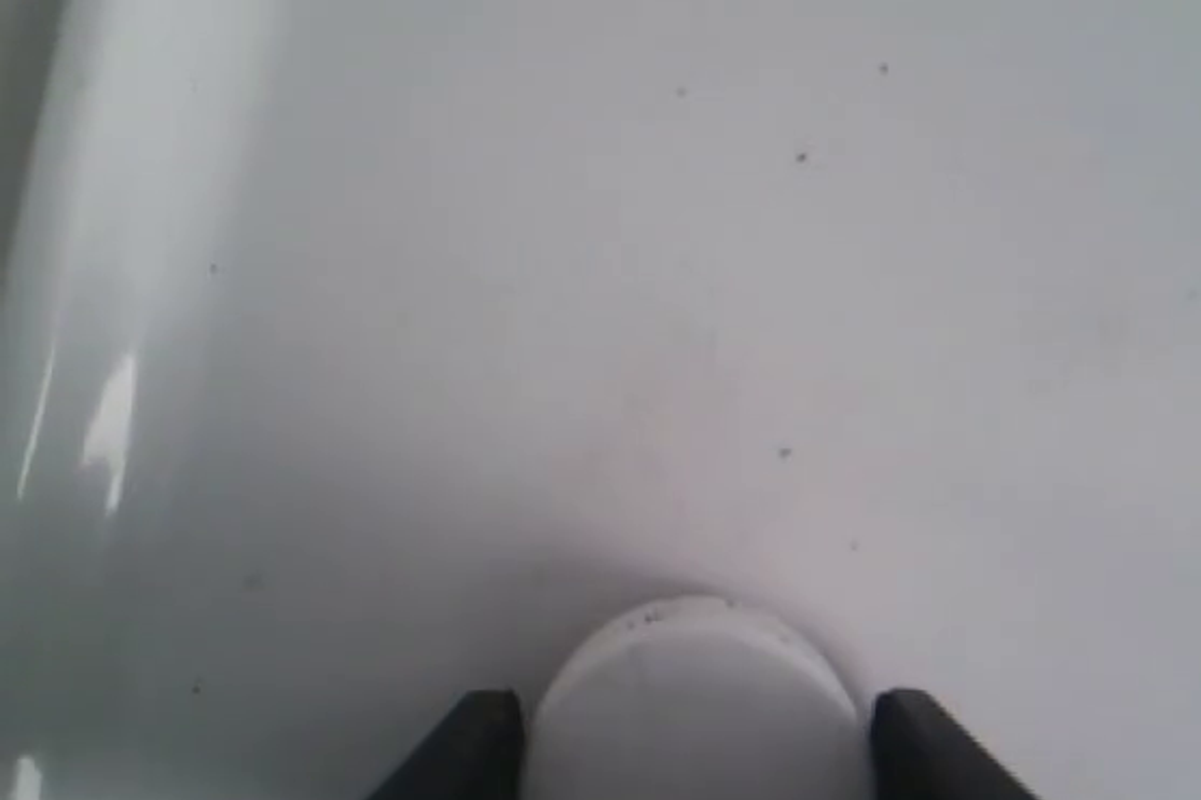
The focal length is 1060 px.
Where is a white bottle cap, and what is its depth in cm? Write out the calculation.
Location: (697, 788)
Opposite edges: (522, 789), (870, 789)
Size in the image = 870 - 522 = 348 px
Physical size ~ 3.4 cm
Distance from the camera = focal length * physical size / size in the image = 1060 * 3.4 / 348 = 10.4 cm
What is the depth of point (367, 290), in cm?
12.1
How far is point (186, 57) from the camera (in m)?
0.120
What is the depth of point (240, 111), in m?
0.121
